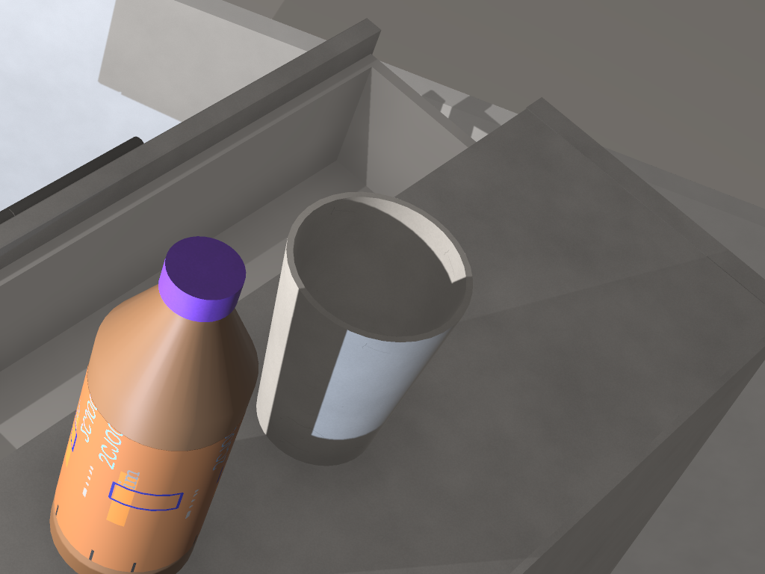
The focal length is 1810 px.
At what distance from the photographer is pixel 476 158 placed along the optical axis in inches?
39.26

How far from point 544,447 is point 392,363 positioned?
14.7cm

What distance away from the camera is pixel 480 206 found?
974 millimetres

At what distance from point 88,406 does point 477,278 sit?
295mm

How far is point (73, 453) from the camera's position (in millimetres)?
727

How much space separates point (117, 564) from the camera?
0.752 meters

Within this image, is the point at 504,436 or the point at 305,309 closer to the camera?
the point at 305,309

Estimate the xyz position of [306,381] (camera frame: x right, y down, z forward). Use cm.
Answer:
(-3.3, 4.1, 78.6)

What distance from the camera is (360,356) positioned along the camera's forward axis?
0.757 m

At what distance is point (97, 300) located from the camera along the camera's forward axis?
100.0 centimetres

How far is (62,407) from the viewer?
0.963 m

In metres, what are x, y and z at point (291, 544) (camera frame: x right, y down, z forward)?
(-0.040, 0.115, 0.805)

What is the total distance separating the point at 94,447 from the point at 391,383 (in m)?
0.139

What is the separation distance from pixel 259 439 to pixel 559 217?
0.241 metres

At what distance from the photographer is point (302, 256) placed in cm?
80.1

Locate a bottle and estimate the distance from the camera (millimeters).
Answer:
(157, 418), 675 millimeters

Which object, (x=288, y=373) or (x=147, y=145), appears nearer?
(x=288, y=373)
